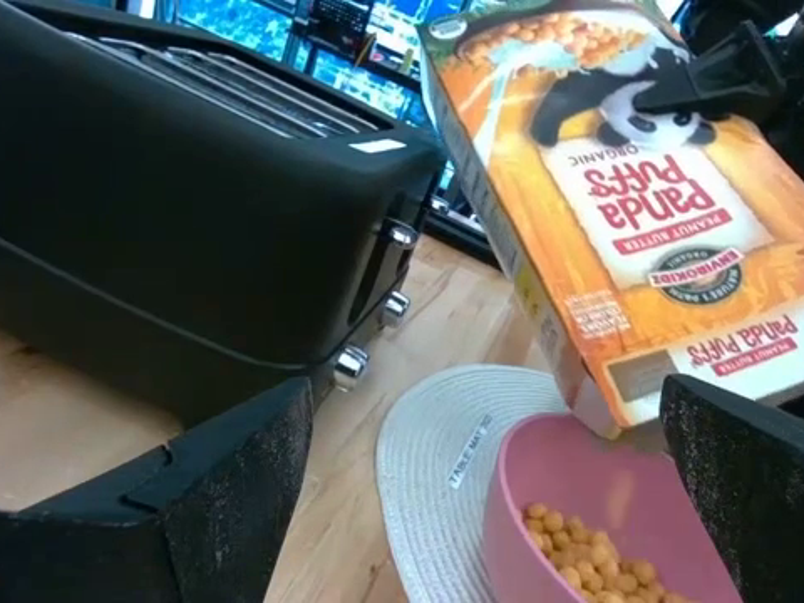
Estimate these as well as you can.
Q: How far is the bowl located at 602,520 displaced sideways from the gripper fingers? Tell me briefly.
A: About 8.7 centimetres to the right.
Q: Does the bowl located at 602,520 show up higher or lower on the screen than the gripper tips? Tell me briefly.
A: The bowl located at 602,520 is lower in the picture.
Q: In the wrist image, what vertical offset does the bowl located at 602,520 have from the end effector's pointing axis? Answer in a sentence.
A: Moving 17.5 centimetres down aligns it.
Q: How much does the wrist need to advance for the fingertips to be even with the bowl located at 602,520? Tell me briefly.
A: Still 16.4 centimetres.
